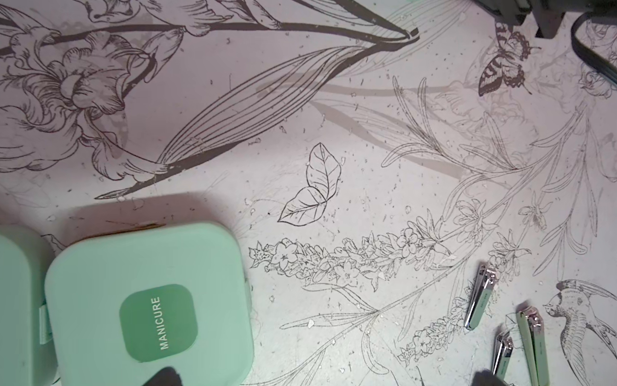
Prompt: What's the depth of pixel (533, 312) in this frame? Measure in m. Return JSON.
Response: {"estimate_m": 0.287}

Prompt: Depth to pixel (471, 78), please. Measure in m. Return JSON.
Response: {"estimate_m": 0.285}

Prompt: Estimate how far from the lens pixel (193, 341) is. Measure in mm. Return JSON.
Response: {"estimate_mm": 194}

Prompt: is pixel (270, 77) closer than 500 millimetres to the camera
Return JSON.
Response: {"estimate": true}

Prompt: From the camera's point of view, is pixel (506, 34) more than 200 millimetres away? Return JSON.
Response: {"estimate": true}

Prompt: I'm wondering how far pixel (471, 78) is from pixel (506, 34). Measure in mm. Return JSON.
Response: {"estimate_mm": 61}

